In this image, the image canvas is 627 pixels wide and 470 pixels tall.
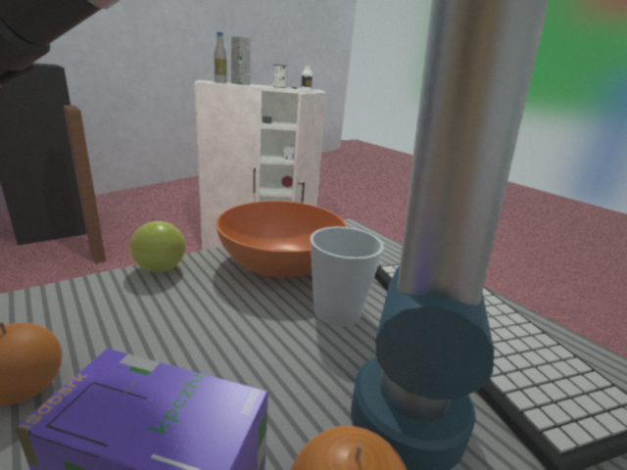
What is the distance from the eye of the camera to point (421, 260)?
0.225m

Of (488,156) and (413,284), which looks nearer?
(488,156)

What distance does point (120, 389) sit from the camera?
0.218 m

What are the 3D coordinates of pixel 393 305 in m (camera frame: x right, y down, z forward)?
(0.052, 0.046, 0.242)

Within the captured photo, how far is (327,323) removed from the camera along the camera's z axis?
415 millimetres

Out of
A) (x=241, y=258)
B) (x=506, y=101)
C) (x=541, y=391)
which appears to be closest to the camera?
(x=506, y=101)

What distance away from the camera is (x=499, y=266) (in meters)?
2.378

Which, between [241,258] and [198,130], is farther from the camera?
[198,130]

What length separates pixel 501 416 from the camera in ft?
1.031

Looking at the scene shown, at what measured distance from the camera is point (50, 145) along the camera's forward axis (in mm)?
2030

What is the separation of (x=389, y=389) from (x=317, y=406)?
0.236 ft

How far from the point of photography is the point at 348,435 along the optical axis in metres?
0.215

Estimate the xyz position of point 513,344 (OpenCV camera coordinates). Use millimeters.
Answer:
(209, 114, 384)

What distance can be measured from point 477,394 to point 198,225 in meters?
2.443

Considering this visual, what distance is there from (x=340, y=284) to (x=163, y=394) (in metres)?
0.207

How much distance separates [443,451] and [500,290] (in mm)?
2101

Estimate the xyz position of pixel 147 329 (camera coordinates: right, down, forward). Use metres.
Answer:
(-0.173, 0.098, 0.383)

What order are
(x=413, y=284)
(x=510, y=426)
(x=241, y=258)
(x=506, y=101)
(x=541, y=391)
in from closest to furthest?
1. (x=506, y=101)
2. (x=413, y=284)
3. (x=510, y=426)
4. (x=541, y=391)
5. (x=241, y=258)

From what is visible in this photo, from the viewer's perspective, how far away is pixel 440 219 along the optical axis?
20.9 cm

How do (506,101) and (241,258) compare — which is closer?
(506,101)

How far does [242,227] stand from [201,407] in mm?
369

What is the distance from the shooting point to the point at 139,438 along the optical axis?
0.626 ft

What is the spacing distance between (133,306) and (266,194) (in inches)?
67.95
